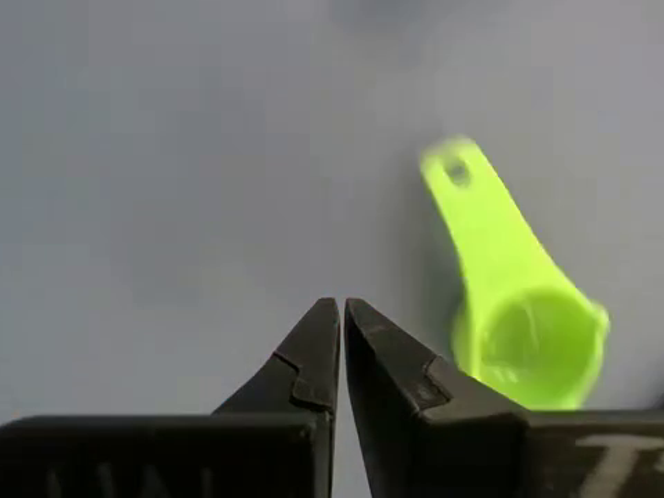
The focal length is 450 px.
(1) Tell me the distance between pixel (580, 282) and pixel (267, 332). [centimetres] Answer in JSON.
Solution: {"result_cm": 17.3}
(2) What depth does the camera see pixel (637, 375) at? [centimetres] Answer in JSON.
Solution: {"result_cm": 27.1}
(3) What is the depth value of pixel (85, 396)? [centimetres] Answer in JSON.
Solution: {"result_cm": 20.7}
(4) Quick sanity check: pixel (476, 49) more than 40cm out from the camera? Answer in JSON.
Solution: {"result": false}
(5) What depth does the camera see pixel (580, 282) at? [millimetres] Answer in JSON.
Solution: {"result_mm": 255}
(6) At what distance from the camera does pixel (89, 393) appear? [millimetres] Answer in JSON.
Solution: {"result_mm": 207}
